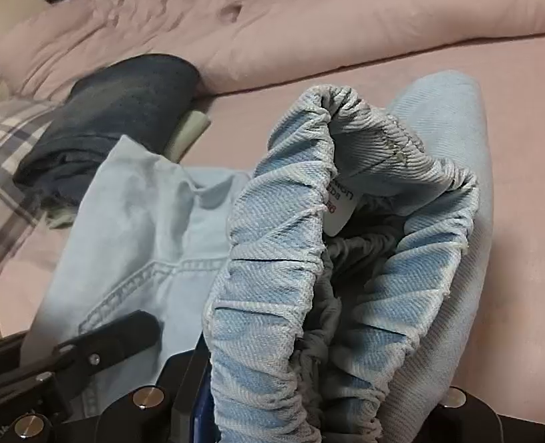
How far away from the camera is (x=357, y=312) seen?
0.084 metres

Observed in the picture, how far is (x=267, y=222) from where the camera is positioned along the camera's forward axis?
0.073m

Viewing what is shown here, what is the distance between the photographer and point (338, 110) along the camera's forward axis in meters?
0.075

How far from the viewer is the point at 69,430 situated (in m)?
0.073

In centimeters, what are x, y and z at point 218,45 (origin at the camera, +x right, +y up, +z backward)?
(-7.5, 23.5, -51.7)

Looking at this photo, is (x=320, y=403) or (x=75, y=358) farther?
(x=75, y=358)

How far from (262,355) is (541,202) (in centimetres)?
21.0

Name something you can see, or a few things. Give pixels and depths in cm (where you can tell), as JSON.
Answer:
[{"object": "pants", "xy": [145, 238]}, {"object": "bunched waistband", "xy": [299, 291], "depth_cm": 6.8}]

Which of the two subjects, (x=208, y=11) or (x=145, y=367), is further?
(x=208, y=11)

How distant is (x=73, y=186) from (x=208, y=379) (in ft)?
1.124

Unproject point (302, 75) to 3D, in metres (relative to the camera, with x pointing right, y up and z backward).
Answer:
(0.035, 0.174, -0.473)

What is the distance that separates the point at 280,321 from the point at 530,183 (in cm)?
21.9

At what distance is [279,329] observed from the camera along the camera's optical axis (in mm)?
68

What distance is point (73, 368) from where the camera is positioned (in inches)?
6.24

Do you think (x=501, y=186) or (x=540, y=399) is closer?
(x=540, y=399)

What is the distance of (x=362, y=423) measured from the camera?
0.072 metres

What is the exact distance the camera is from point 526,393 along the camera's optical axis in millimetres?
144

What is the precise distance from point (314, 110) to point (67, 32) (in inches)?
32.89
